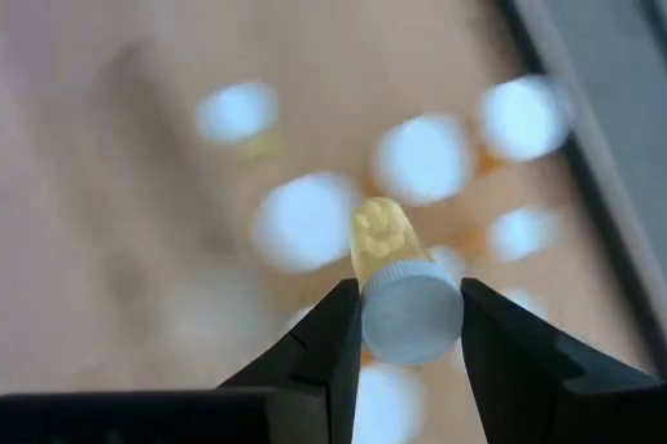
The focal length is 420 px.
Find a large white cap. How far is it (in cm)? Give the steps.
Location: (412, 298)
Edges: (413, 260), (413, 364)
Size in the image = 364 - 260 = 104 px
Actual size ≈ 2.5 cm
Depth = focal length * actual size / size in the image = 420 * 2.5 / 104 = 10.1 cm
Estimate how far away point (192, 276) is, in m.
0.297
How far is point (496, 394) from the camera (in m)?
0.080
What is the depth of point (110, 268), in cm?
28.8
